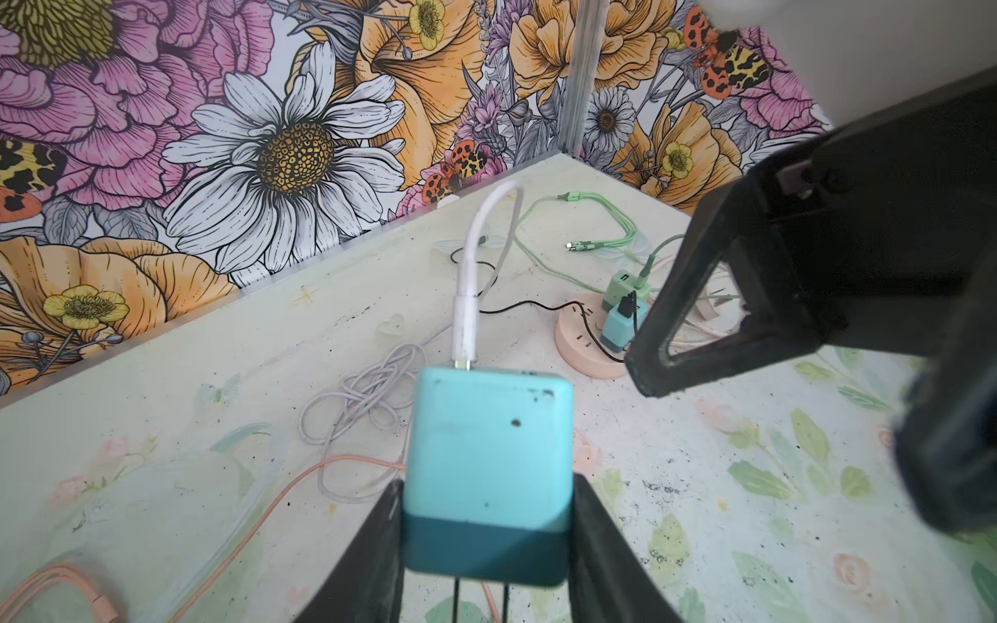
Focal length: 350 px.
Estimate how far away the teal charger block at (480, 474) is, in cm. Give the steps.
Real size ≈ 4.0 cm
Edges: (406, 470), (572, 481)
Size in pixels = sqrt((572 - 406)^2 + (481 - 470)^2) = 166 px
Distance = focal length * real size / size in pixels = 350 * 4.0 / 166 = 8.4 cm
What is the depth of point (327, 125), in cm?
47.6
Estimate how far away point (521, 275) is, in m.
0.509
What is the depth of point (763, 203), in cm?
12.9
